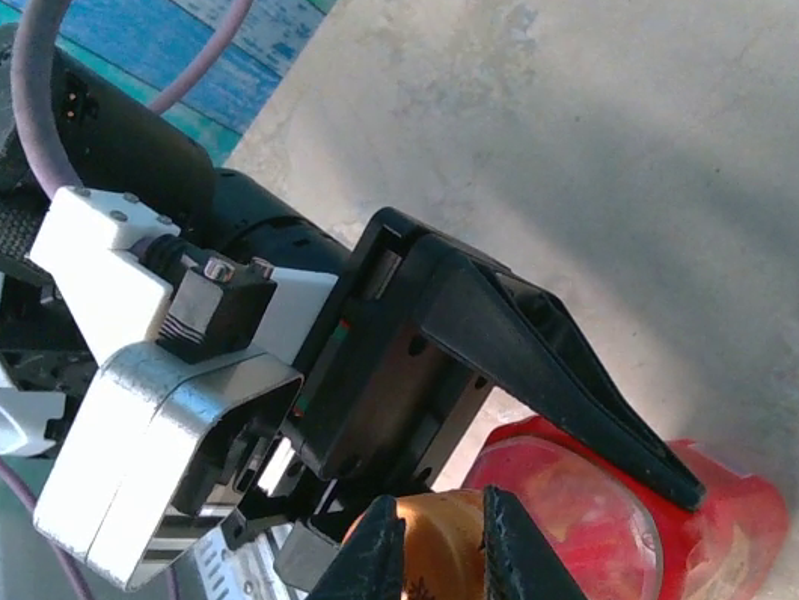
(1) Would the gripper have to move left or right to meet the red bottle located at x=662, y=569?
Solution: My answer: right.
(2) In the direction the fingers point, how far is the red bottle located at x=662, y=569 ahead of the jaws? Give it in centimeters.
Solution: Roughly 1.5 cm.
(3) From the hand camera, give the red bottle located at x=662, y=569's vertical offset from the gripper centerline. Give it in centimeters.
Solution: Shift 2.8 cm down to line up.
